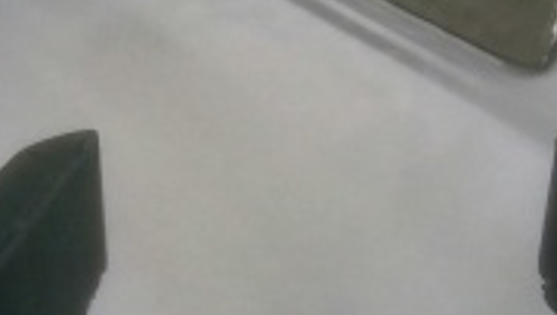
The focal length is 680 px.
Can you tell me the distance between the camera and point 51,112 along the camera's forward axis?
0.254 metres

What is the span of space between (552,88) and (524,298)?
9.1cm

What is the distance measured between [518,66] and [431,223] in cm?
8.3

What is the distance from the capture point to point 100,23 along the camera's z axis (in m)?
0.288

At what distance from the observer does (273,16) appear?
0.937 feet

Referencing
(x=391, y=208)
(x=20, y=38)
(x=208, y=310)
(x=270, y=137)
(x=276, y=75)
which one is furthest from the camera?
(x=20, y=38)

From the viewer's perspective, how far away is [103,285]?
205 millimetres

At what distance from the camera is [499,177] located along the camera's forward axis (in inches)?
8.90

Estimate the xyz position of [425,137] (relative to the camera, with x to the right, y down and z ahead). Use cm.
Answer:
(5.2, -0.7, 23.9)

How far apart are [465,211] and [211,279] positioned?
83 mm

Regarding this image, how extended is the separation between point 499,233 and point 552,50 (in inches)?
3.08

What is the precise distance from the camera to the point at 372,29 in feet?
0.912

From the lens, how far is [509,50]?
25.4cm

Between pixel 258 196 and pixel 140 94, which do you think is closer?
pixel 258 196

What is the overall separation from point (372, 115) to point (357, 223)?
0.048 m

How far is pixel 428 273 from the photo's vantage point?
0.204 meters

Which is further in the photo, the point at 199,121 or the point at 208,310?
the point at 199,121

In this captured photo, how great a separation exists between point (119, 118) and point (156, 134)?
0.057ft

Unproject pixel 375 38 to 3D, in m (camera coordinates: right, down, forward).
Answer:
(0.040, -0.049, 0.274)

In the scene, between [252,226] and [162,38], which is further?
[162,38]

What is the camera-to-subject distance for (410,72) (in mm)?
260

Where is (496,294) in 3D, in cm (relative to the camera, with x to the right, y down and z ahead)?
(6.3, 4.0, 19.9)

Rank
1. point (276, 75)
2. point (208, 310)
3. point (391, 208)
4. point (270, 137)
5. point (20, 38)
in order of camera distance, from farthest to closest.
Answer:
point (20, 38)
point (276, 75)
point (270, 137)
point (391, 208)
point (208, 310)
